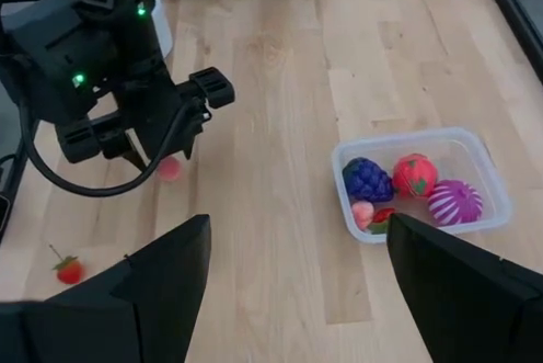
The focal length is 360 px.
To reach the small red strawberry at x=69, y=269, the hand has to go left.
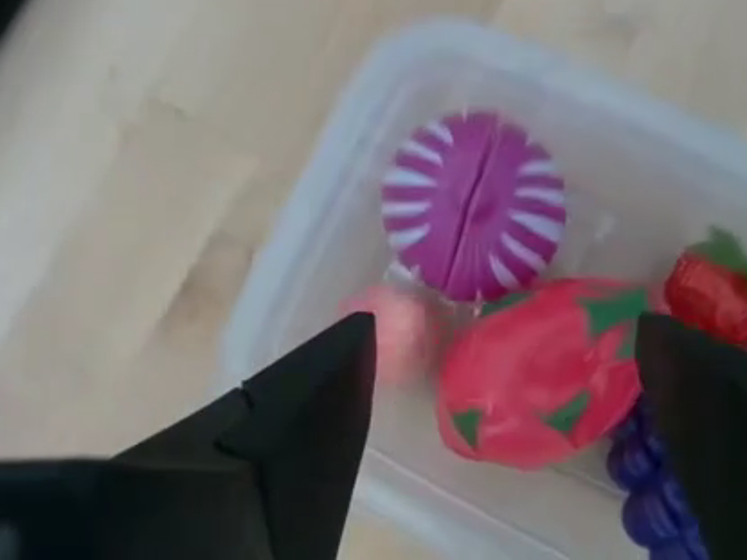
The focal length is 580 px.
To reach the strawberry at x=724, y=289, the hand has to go right.
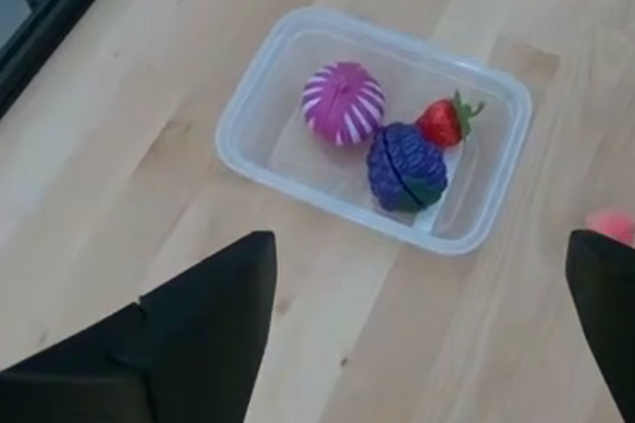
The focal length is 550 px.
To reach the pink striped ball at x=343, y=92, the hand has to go left.
